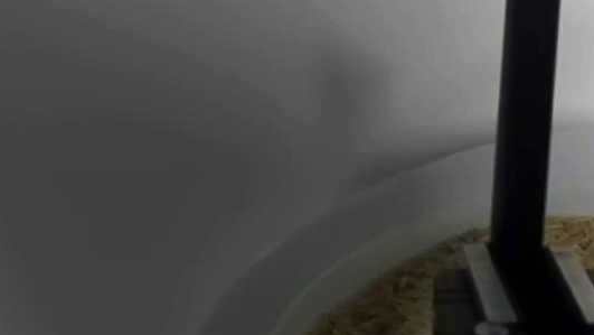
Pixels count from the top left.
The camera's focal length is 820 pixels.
Question: Distance of the spot at pixel (x=373, y=171) from the lens, in cm?
Answer: 26.3

Question: Tell me how far into the scene the slim dark spoon at (x=528, y=108) sits, measured from the camera. (in cm)
Answer: 15.2

Question: What's the straight distance from the spot at pixel (x=363, y=166) over to the slim dark spoon at (x=528, y=108), in cm?
Answer: 11.3

Question: is the spot at pixel (x=255, y=183) closer than 60 centimeters to the camera
Yes or no?
Answer: yes

Question: Roughly how far is the spot at pixel (x=255, y=183) from the spot at pixel (x=101, y=253) in the actual scene, in cm?
Answer: 5.9

Question: In this picture, how far from the camera is the spot at pixel (x=304, y=50), in cm?
Answer: 25.5

